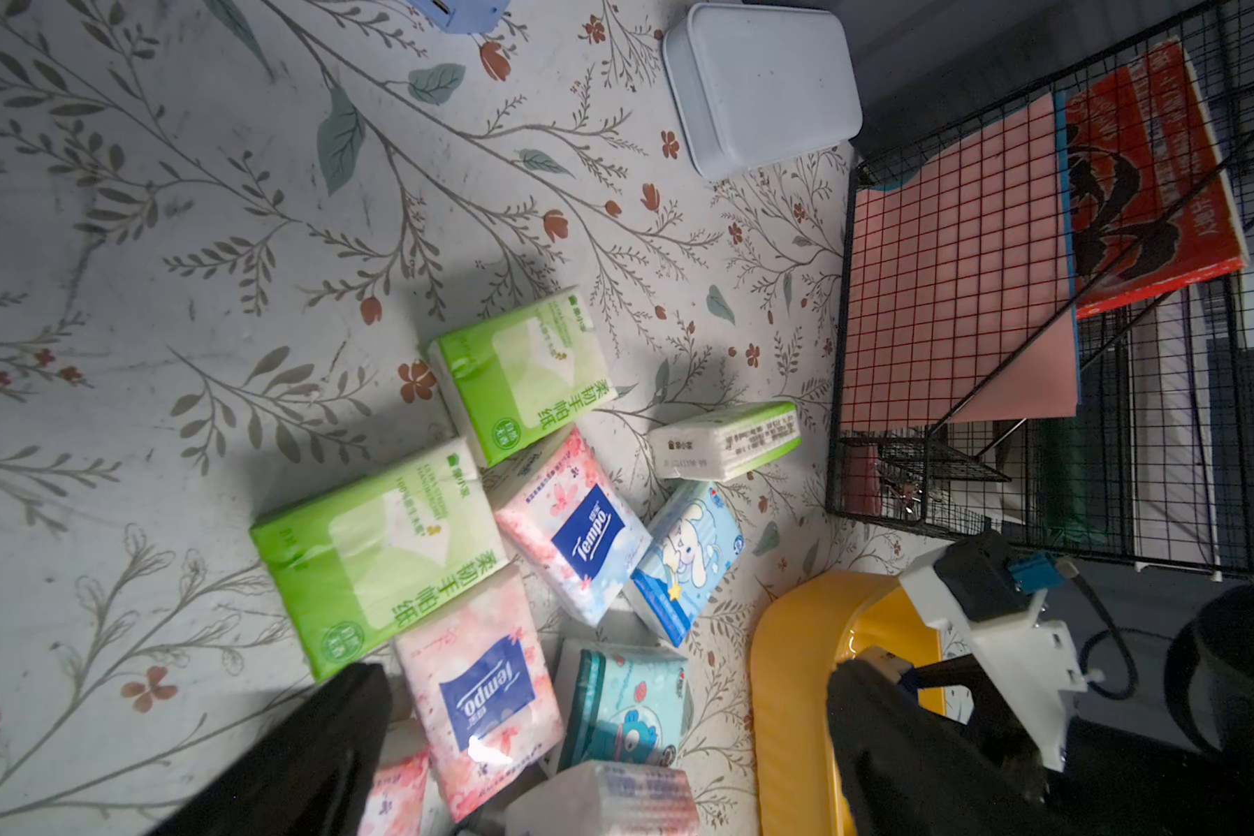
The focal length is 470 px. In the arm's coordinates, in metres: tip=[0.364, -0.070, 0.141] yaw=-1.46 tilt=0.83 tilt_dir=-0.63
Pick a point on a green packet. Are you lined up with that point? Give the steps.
Green packet: pixel (381, 550)
Spot straight below the gripper: (443, 591)
Error right in the image ~ -0.022 m
Error up in the image ~ 0.017 m
Image right, in the arm's axes = (cos(yaw), sin(yaw)) = (cos(-1.46), sin(-1.46)) = (0.111, -0.994)
Image up, in the arm's axes = (-sin(yaw), cos(yaw)) = (0.994, 0.111)
Move = error right * image right + error up * image up = -0.022 * (0.111, -0.994) + 0.017 * (0.994, 0.111) = (0.014, 0.024) m
Goal = tip + move = (0.364, -0.070) + (0.014, 0.024) = (0.378, -0.046) m
Length of the move = sqrt(0.014**2 + 0.024**2) = 0.028 m
Lined up (within 0.02 m)? 0.028 >= 0.02, so no
